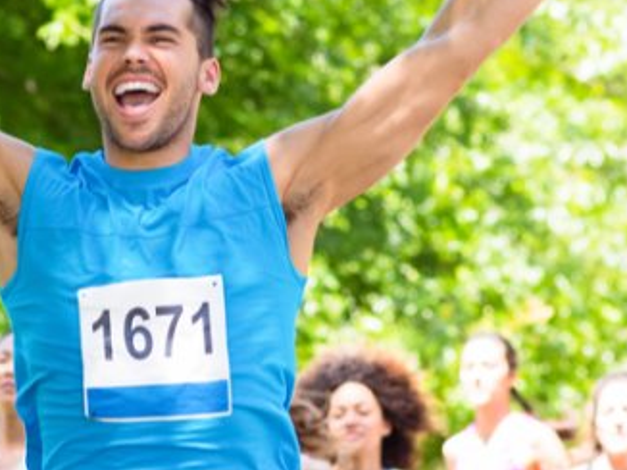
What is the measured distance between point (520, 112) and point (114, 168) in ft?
68.3

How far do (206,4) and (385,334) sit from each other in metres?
18.5

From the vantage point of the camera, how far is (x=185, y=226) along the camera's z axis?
6598mm

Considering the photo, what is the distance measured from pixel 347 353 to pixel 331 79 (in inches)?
436

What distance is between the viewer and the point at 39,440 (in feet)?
22.2

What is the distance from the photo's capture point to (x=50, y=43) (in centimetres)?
2243

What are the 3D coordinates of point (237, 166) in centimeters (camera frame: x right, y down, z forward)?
(-12, -11, 674)

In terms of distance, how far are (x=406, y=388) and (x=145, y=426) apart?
25.5ft

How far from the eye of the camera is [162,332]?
6404 mm

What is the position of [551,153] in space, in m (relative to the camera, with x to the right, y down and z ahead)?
(1.52, -0.52, 27.40)

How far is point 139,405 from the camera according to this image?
21.3 feet

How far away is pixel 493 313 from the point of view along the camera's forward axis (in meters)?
26.6

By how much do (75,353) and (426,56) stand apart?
0.76 metres

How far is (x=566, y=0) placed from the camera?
27.0m

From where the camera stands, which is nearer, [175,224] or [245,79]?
[175,224]

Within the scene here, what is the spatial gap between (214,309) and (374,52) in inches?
769

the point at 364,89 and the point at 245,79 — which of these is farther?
the point at 245,79

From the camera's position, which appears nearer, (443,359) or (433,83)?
(433,83)

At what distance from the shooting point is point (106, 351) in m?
6.50

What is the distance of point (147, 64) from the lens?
22.1ft

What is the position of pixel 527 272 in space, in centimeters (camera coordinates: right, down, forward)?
(132, 23, 2631)
